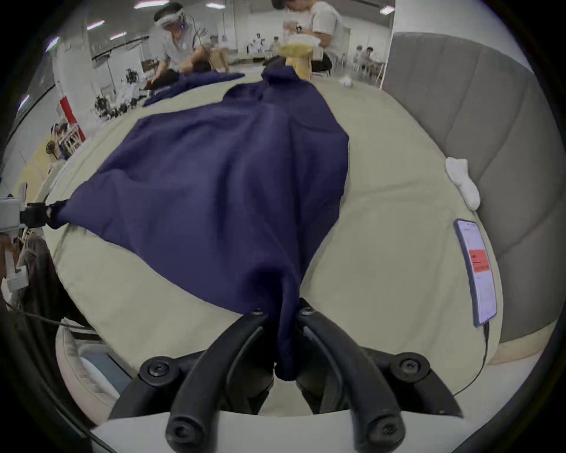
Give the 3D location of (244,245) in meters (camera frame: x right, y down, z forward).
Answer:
(-0.028, 0.014, 0.121)

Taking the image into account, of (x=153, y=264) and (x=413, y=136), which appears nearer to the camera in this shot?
(x=153, y=264)

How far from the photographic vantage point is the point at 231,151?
17.5 centimetres

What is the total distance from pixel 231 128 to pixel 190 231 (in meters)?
0.159

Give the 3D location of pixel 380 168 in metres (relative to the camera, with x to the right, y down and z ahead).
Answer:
(0.143, -0.086, 0.211)

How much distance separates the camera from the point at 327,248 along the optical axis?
15.7 cm

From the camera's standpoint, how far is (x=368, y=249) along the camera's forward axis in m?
0.158

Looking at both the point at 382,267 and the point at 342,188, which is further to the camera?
the point at 342,188

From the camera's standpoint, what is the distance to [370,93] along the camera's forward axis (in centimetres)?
47.4

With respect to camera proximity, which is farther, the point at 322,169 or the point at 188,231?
the point at 322,169

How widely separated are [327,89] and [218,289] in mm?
642

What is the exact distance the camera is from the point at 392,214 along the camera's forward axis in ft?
0.577

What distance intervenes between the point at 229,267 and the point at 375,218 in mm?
161

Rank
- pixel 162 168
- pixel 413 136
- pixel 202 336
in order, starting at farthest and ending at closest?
pixel 413 136 > pixel 162 168 > pixel 202 336

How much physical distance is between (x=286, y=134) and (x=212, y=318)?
0.681 feet

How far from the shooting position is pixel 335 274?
14.7 centimetres

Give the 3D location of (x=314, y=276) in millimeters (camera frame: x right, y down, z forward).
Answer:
(28, 45, 147)

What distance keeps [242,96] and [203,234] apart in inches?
12.47

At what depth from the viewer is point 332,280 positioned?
0.145m

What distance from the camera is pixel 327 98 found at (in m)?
0.365

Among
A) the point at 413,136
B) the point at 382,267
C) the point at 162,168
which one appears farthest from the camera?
the point at 413,136

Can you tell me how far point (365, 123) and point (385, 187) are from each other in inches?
7.94

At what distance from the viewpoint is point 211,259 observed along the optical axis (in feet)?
0.403
